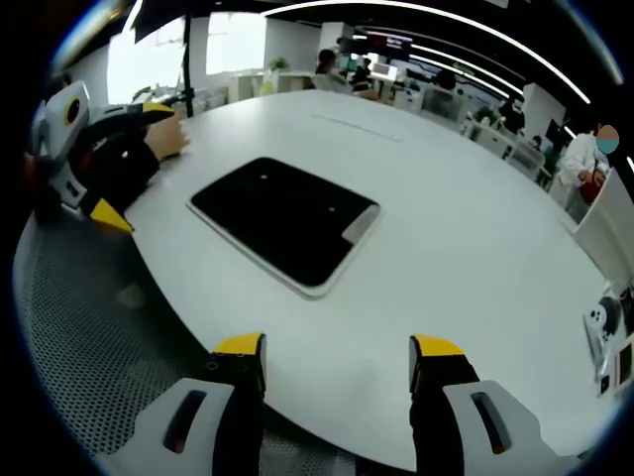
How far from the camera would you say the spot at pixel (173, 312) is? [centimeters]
Approximately 14.8 centimeters.
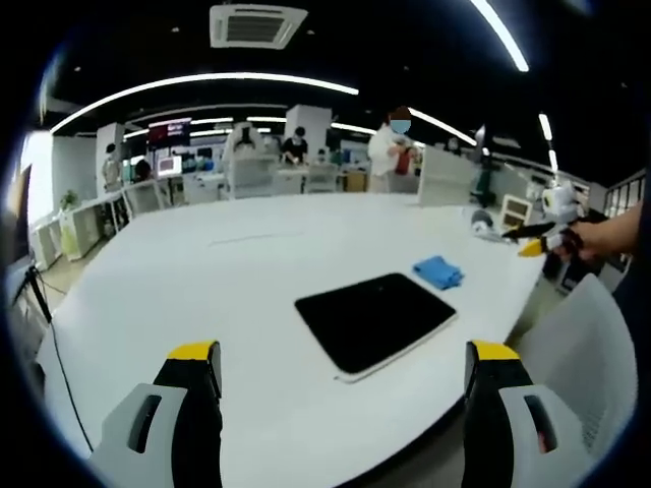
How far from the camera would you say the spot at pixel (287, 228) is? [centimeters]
Approximately 67.0 centimeters.
